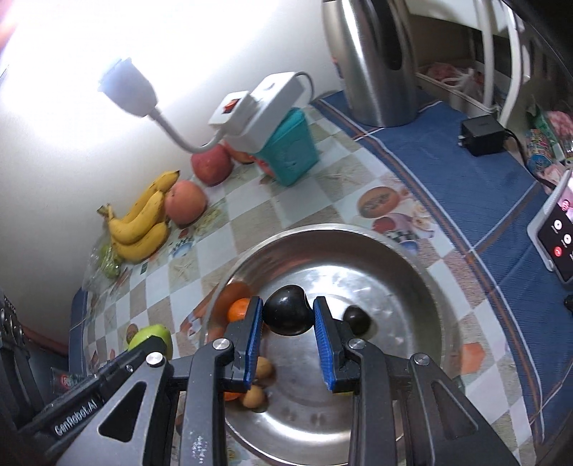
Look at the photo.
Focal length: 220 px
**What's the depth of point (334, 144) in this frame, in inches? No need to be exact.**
Along the camera's viewing axis, point (334, 144) is 12 inches out.

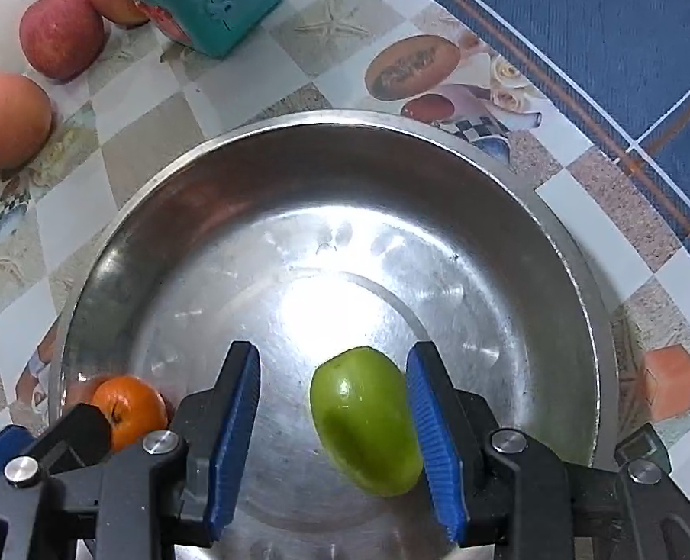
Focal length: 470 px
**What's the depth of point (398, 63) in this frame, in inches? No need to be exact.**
Along the camera's viewing axis, point (398, 63) is 9 inches out.

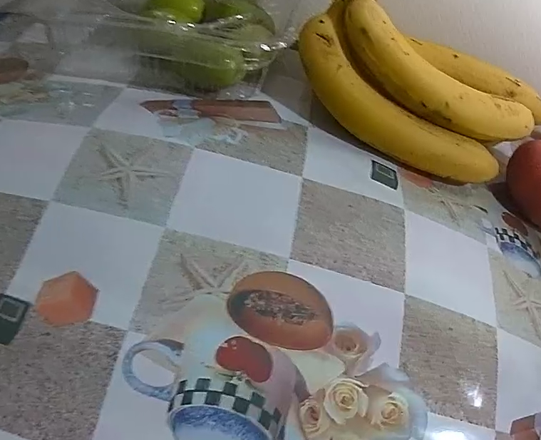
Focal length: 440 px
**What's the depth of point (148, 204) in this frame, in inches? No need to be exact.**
Along the camera's viewing axis, point (148, 204) is 9 inches out.

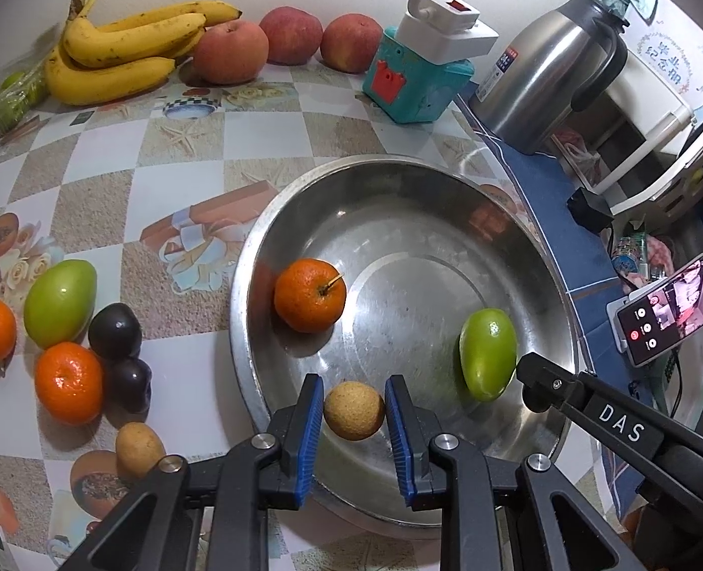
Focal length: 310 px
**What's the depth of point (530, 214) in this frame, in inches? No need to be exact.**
Along the camera's viewing axis, point (530, 214) is 12 inches out.

